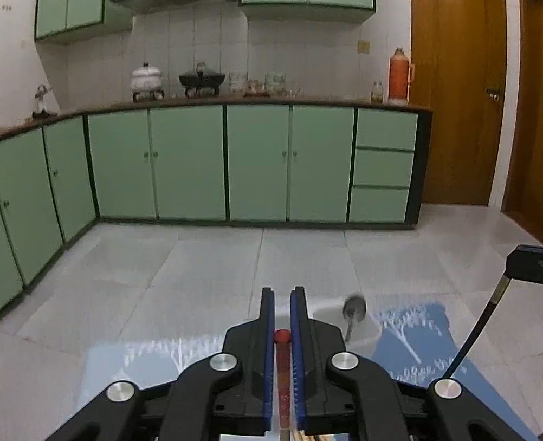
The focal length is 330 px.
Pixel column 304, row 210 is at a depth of 2020mm.
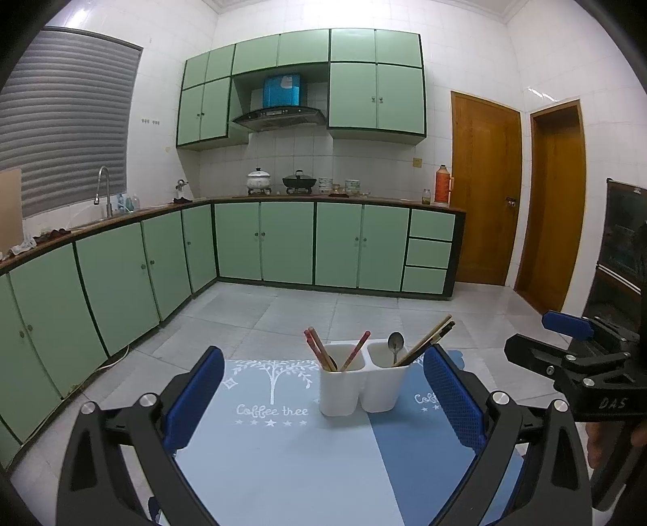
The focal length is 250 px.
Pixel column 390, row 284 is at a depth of 2016mm.
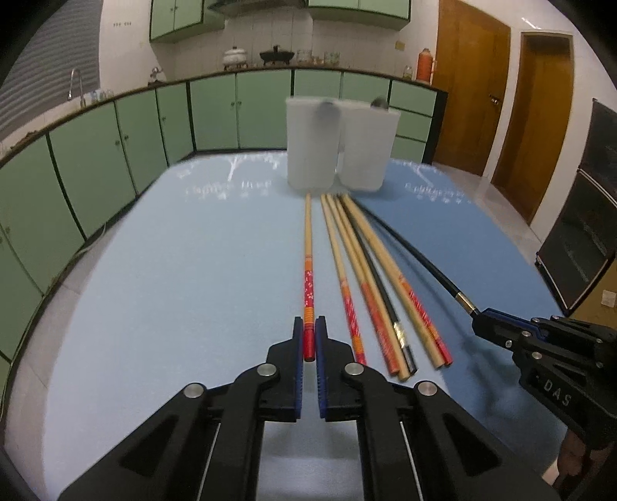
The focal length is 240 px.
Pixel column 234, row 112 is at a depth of 1634mm.
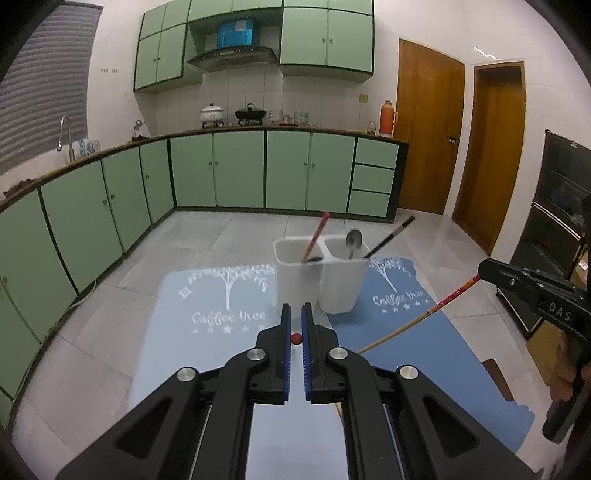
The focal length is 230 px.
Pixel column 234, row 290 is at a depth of 432mm.
